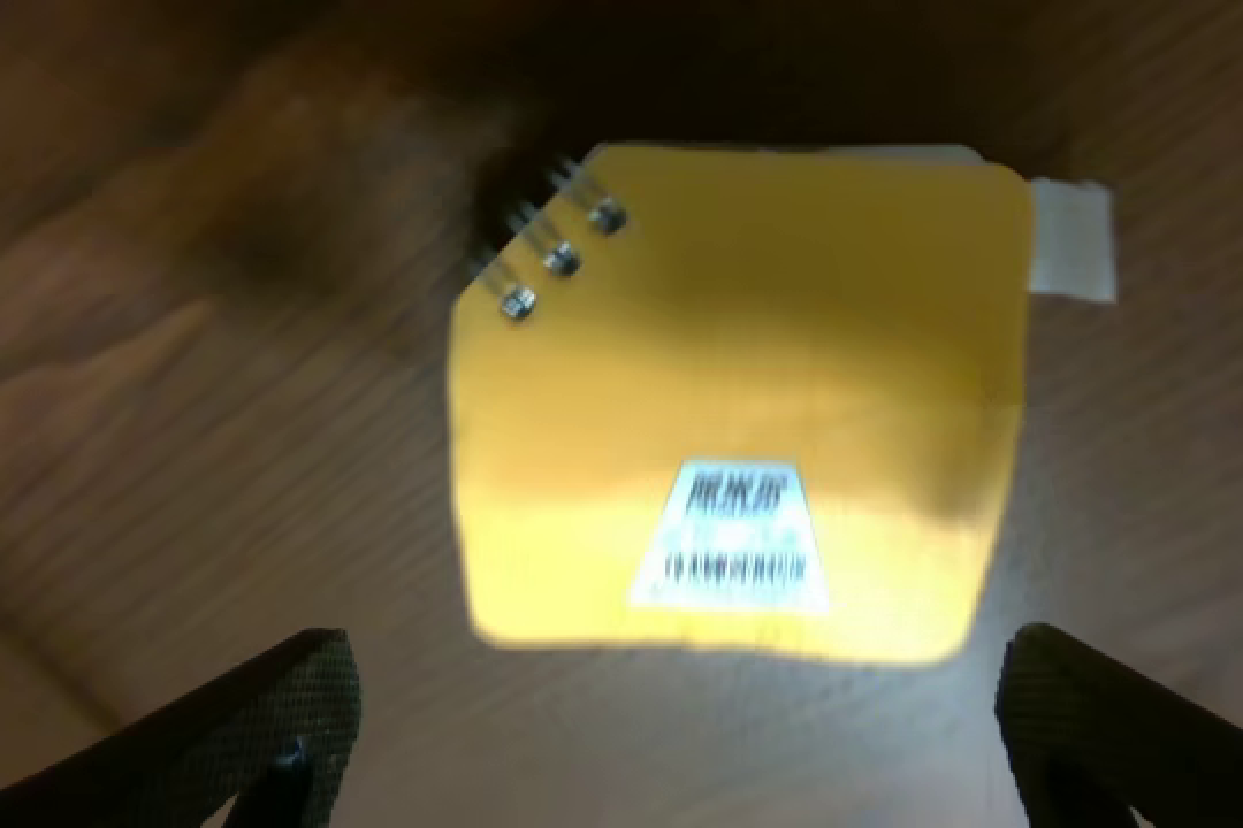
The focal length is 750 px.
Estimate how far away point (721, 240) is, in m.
0.098
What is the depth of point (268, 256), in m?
0.119
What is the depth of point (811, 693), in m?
0.164
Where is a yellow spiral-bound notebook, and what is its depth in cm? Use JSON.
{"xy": [740, 323], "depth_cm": 9.9}
